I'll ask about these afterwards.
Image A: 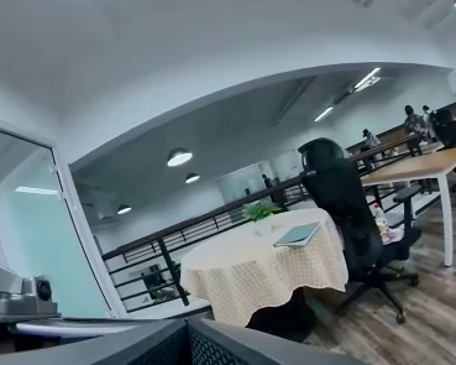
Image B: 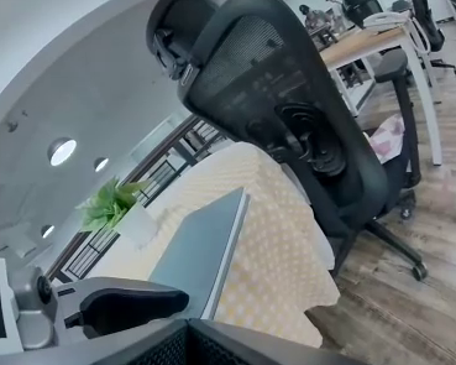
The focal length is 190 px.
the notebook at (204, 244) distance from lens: 0.22 m.
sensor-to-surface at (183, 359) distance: 0.07 m.
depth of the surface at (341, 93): 0.37 m.
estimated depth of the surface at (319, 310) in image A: 1.14 m.
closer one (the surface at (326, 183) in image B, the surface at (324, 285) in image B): The surface at (324, 285) in image B.
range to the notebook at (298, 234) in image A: 0.81 m.
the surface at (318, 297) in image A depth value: 1.31 m.
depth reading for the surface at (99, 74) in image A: 1.90 m.
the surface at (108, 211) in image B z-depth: 0.40 m.
